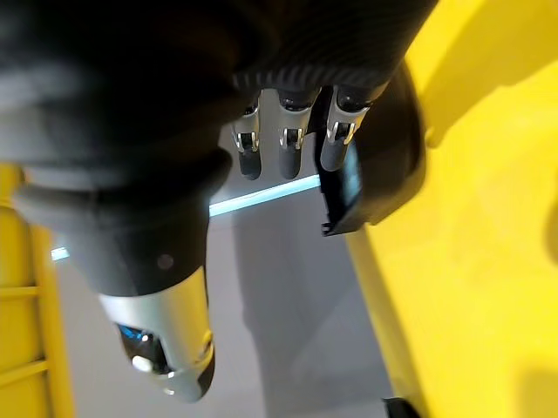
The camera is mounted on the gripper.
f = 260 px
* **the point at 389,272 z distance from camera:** 376 mm
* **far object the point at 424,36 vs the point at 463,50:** the point at 424,36
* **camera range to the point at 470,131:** 181 mm
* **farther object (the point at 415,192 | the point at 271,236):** the point at 271,236
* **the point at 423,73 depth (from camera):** 212 mm
